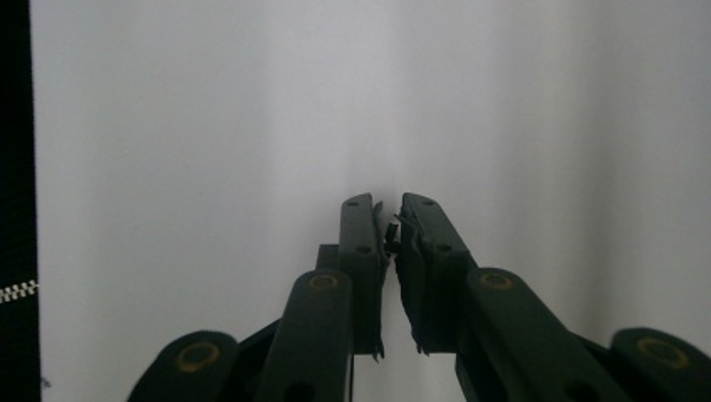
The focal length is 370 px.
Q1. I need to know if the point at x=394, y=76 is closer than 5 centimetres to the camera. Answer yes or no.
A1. no

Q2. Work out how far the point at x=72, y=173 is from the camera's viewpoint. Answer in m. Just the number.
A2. 0.113

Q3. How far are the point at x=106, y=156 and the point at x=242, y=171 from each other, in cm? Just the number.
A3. 4.3

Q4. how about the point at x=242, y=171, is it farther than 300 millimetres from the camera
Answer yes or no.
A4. no

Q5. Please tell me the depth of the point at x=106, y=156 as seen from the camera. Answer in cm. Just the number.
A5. 11.3

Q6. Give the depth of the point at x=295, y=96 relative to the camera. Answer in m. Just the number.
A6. 0.112

